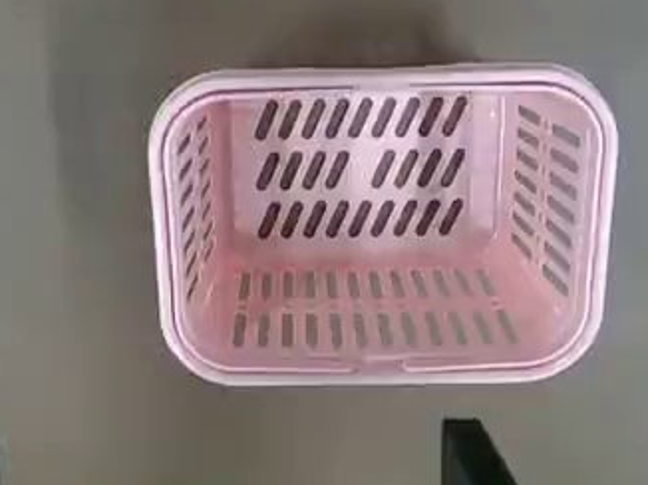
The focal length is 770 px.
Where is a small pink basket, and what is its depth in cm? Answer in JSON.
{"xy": [370, 227], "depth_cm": 62.0}
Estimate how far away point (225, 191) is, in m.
0.606
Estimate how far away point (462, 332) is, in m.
0.517
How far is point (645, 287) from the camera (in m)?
0.622
